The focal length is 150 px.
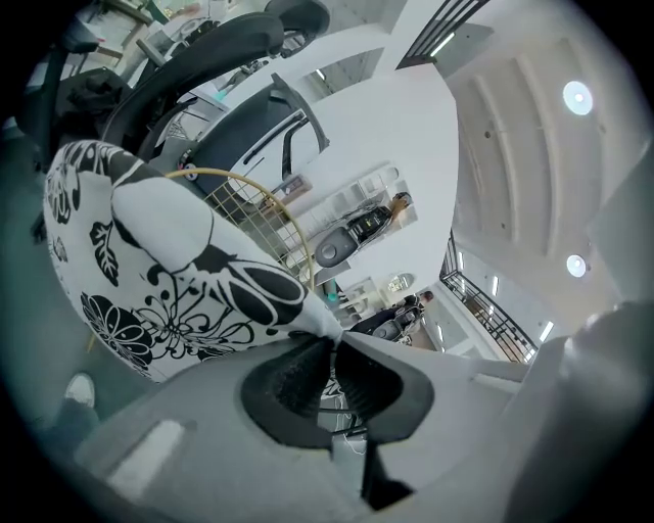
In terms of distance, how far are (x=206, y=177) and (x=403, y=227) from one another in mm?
2499

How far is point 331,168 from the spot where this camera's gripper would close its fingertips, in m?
2.297

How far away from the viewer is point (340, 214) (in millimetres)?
2167

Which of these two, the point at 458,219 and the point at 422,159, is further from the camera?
the point at 458,219

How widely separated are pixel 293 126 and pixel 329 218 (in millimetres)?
1107

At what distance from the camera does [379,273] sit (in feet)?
8.968

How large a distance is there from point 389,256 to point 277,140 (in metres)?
2.349

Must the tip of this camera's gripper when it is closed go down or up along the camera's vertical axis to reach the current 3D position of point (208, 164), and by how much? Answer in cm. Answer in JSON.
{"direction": "up", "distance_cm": 74.4}

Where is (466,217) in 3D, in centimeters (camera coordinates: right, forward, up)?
(592.1, 522.3, 181.9)

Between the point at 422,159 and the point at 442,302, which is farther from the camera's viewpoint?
the point at 442,302

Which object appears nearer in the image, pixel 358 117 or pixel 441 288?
pixel 358 117

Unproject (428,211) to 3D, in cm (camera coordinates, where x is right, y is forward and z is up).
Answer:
(167.2, 226.5, 79.3)

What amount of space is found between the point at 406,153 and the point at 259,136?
2058 mm

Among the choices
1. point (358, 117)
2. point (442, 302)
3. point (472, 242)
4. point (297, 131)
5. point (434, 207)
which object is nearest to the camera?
point (297, 131)

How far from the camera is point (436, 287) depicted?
4605 millimetres

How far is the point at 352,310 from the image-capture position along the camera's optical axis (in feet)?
9.711

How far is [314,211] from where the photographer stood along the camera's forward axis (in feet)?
5.878

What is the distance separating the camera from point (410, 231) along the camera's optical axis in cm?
238.7

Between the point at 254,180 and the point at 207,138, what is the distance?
0.479 m

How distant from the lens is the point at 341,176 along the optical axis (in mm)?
2025

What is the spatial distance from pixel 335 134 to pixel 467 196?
6235 mm

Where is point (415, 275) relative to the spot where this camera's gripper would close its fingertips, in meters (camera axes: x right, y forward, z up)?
(1.717, 2.722, -0.267)

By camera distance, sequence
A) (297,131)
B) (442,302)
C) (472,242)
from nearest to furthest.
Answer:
(297,131) < (442,302) < (472,242)

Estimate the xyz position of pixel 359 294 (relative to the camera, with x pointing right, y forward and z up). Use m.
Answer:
(0.543, 2.680, -0.633)

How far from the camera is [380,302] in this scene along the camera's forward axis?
270.7cm

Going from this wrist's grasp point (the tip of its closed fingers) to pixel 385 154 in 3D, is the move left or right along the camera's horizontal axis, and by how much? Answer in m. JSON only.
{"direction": "right", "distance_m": 0.810}

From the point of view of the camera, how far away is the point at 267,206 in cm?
164.0
